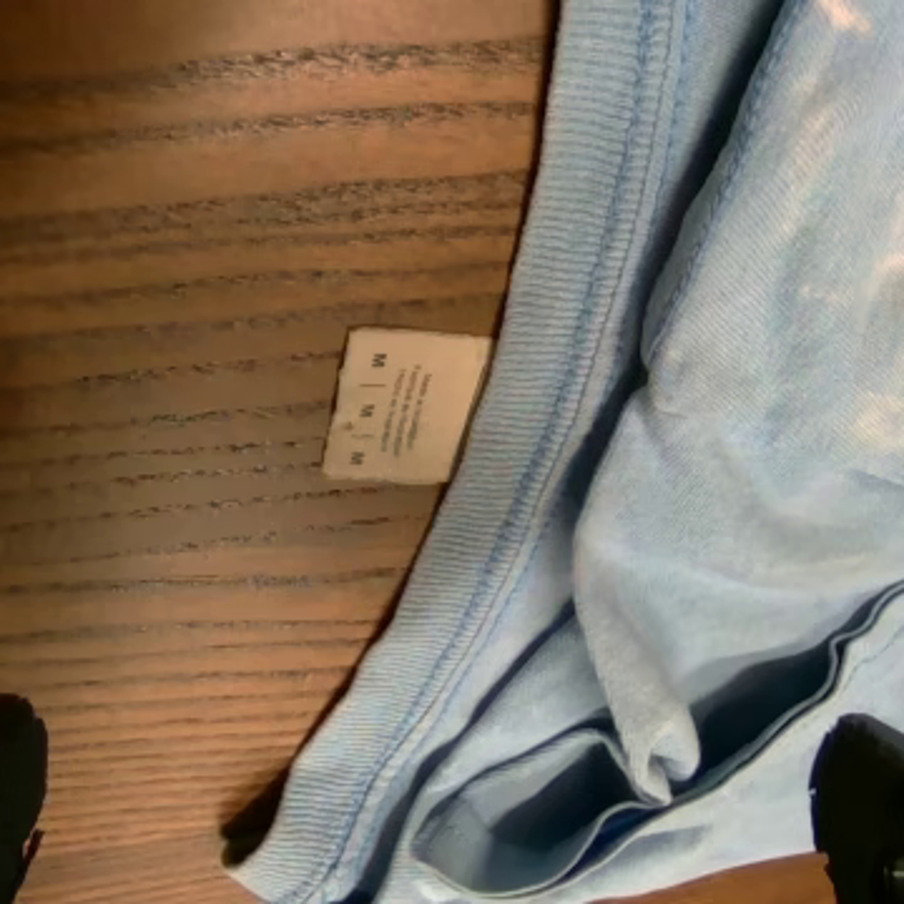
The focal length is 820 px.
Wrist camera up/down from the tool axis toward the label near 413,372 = up
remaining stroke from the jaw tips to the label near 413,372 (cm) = 5
